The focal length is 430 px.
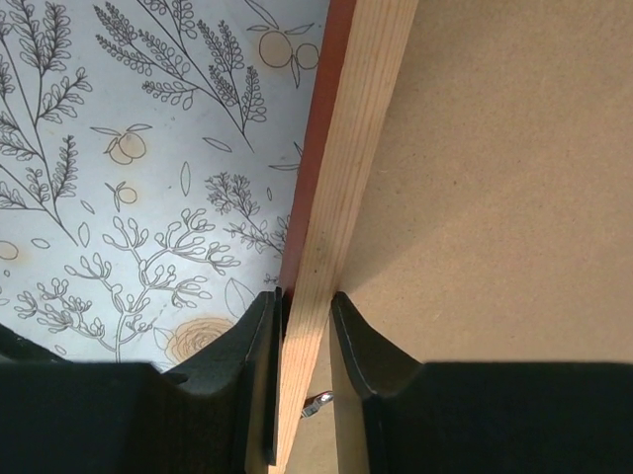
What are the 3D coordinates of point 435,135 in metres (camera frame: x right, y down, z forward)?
(0.041, -0.035, 0.147)

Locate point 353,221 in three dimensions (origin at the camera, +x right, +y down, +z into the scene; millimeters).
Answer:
(12, -5, 133)

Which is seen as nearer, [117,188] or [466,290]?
[117,188]

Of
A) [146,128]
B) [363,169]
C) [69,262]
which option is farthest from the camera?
[69,262]

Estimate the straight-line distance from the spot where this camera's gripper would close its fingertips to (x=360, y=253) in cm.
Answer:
2.9

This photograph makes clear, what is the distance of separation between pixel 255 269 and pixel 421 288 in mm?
73

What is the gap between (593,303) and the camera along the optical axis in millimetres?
226

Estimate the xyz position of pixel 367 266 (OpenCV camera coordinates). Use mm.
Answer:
(20, 12, 168)

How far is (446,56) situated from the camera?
13.5cm

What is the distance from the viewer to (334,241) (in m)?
0.135

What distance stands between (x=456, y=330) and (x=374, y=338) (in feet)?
0.406

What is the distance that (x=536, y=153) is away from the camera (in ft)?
0.533

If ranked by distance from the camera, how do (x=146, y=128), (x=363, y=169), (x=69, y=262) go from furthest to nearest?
(x=69, y=262), (x=146, y=128), (x=363, y=169)

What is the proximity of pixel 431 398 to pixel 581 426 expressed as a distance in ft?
0.035

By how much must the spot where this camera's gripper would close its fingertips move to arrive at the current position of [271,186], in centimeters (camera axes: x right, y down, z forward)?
(-1.4, -4.0, 1.9)

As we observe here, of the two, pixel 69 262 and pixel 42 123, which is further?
pixel 69 262

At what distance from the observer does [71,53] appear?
0.130 meters

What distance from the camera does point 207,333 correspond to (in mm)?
207

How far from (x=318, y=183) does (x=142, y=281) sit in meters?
0.102

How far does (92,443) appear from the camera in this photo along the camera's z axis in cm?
3.0

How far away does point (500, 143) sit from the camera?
15.6cm

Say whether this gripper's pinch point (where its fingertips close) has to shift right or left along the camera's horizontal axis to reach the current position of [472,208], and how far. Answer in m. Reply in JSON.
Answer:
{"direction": "right", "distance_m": 0.065}

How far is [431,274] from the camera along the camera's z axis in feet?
0.594

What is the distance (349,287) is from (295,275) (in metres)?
0.038

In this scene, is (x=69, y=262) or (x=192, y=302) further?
(x=192, y=302)

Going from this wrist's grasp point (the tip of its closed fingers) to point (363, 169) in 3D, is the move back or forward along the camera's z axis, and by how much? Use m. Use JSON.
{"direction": "back", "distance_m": 0.022}

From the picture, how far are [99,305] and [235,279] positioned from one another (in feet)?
0.201
